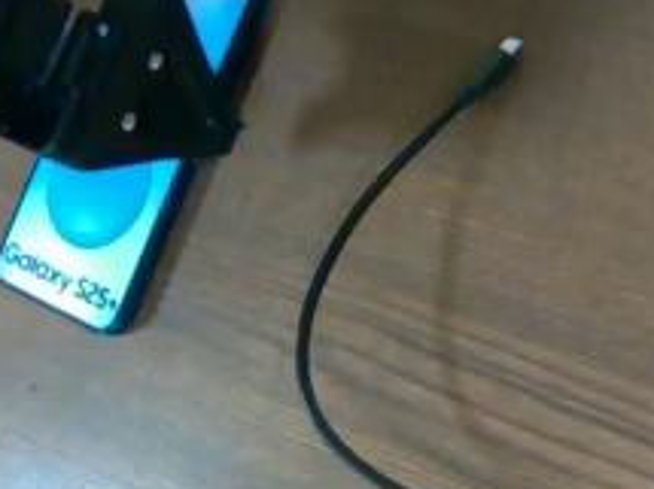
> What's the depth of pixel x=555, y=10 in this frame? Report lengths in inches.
14.1
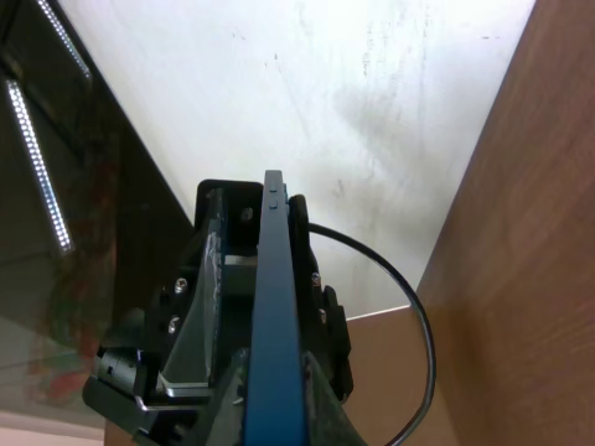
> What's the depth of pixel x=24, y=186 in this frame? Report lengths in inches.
28.1
